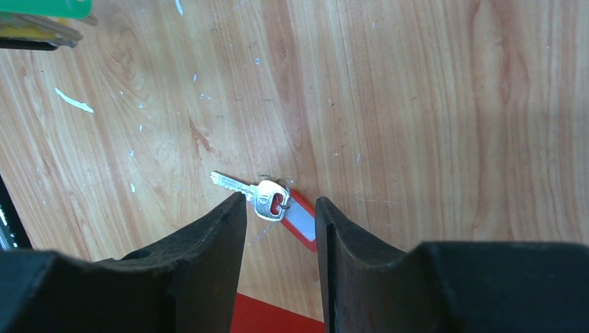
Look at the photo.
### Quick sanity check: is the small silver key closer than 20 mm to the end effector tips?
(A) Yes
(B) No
B

